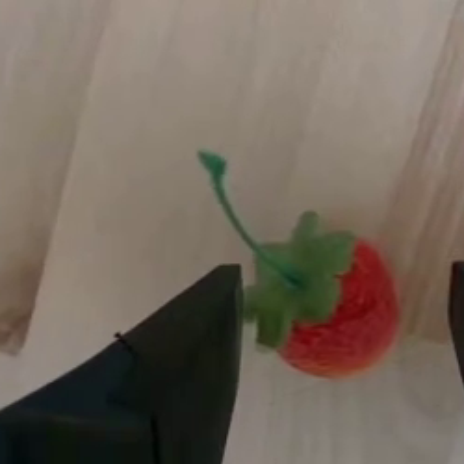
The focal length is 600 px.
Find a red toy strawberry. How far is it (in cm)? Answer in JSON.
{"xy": [318, 305], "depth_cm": 11.4}
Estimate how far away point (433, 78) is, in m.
0.119
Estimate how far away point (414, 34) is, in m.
0.119
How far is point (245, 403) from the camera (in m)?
0.125
